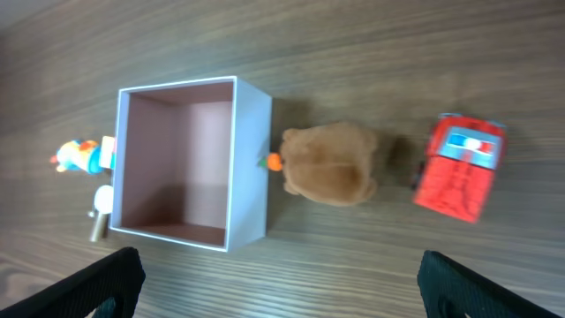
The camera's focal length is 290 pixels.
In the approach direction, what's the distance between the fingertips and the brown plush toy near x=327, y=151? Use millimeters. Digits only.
177
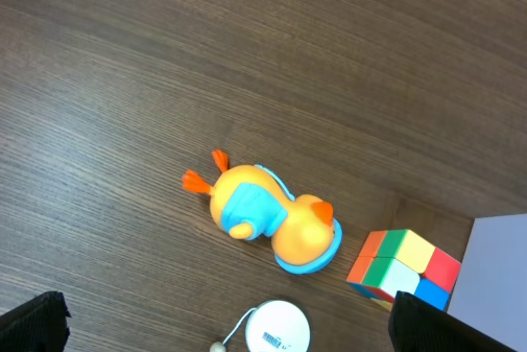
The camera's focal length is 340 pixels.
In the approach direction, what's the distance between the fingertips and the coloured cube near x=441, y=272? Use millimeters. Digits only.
120
